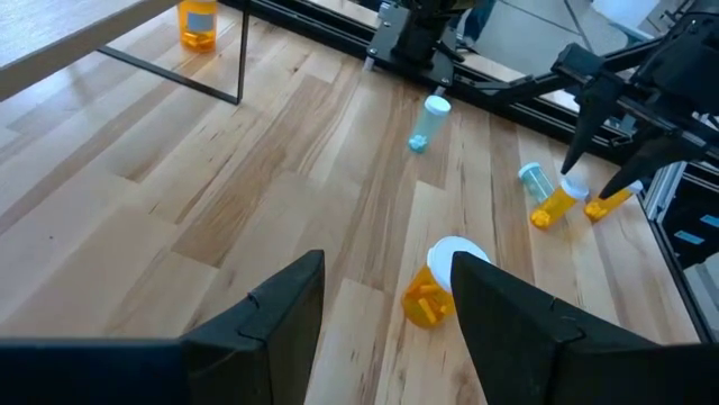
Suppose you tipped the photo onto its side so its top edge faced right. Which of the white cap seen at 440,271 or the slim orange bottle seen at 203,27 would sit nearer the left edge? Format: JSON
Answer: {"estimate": "the white cap"}
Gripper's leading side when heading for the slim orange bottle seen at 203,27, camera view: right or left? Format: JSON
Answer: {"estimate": "left"}
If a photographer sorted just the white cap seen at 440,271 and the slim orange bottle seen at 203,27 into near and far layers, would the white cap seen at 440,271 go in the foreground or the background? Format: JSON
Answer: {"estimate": "the foreground"}
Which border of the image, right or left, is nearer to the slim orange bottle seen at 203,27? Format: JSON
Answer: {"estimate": "left"}
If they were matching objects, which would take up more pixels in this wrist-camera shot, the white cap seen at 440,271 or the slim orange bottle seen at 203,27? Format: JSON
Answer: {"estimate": "the white cap"}
